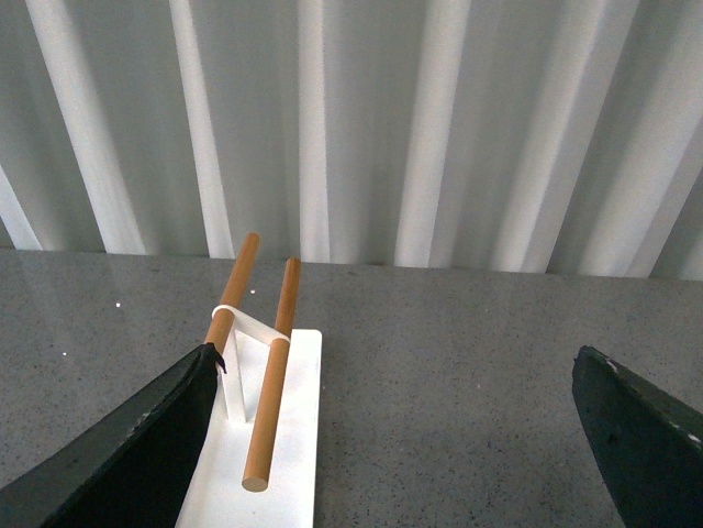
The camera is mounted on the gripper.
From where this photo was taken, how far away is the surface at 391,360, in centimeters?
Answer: 49.1 centimetres
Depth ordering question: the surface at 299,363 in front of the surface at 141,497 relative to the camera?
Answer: nope
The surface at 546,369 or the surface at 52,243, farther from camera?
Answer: the surface at 52,243
